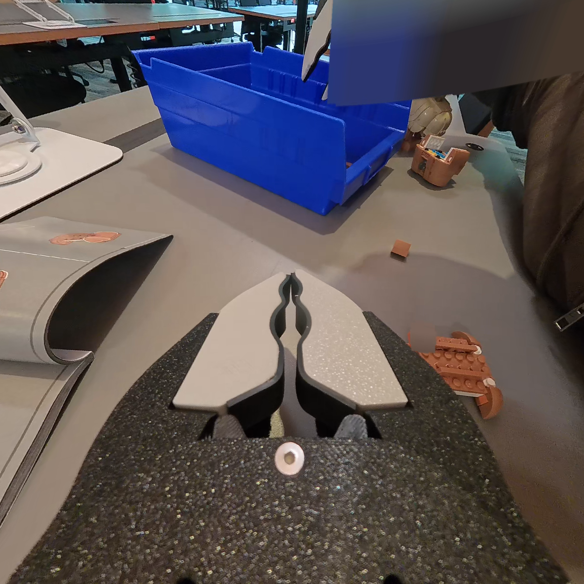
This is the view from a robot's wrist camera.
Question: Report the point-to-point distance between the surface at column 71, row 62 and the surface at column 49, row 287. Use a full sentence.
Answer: The distance from the surface at column 71, row 62 to the surface at column 49, row 287 is 198.4cm.

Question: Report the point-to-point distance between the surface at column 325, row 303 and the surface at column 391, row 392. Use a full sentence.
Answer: The distance from the surface at column 325, row 303 to the surface at column 391, row 392 is 4.3cm.

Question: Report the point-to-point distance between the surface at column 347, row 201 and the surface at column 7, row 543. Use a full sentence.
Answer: The distance from the surface at column 347, row 201 to the surface at column 7, row 543 is 37.6cm.

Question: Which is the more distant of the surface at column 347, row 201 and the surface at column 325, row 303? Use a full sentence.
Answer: In this photo, of the surface at column 347, row 201 and the surface at column 325, row 303, the more distant one is the surface at column 347, row 201.

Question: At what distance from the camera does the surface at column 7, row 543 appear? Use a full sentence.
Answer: The distance from the camera to the surface at column 7, row 543 is 11.2cm.

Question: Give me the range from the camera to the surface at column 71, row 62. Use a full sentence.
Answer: The estimated depth of the surface at column 71, row 62 from the camera is 130.6cm.

